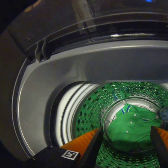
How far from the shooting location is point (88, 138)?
0.384 feet

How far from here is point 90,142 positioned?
0.106 meters

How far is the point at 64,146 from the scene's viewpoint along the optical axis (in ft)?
0.319

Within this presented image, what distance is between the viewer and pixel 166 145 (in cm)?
5.7
